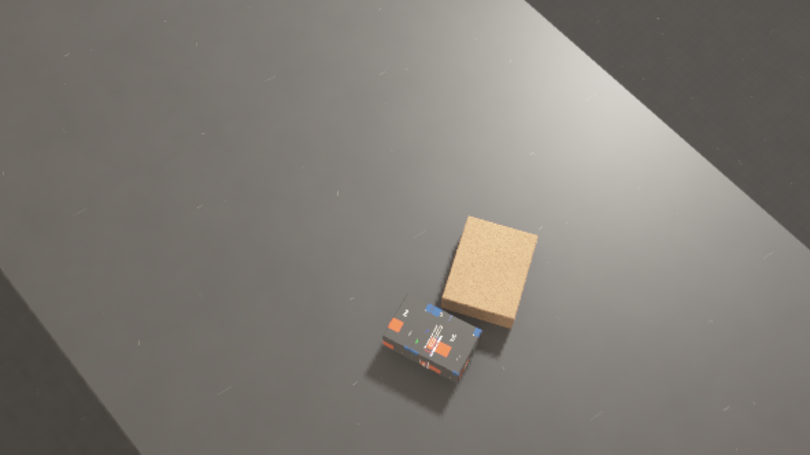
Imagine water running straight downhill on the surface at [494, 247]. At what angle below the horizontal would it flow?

about 0°

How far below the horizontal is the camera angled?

about 65°

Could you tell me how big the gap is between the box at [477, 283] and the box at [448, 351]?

about 0.011 metres

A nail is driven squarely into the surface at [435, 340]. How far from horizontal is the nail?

about 90°

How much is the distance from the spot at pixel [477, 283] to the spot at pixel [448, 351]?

about 0.075 metres

